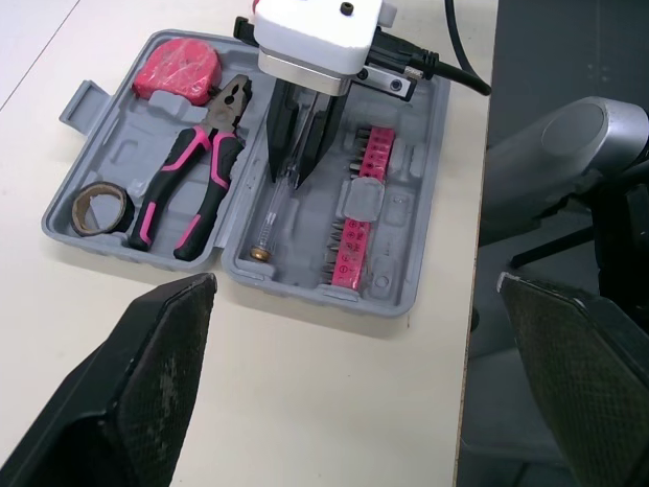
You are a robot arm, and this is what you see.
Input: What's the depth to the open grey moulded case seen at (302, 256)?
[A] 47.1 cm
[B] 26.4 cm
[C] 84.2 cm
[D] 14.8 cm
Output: B
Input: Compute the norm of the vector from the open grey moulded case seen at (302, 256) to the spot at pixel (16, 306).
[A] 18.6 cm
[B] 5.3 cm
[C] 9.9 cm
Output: A
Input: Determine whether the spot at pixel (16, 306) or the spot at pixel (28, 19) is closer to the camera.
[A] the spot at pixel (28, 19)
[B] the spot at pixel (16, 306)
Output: B
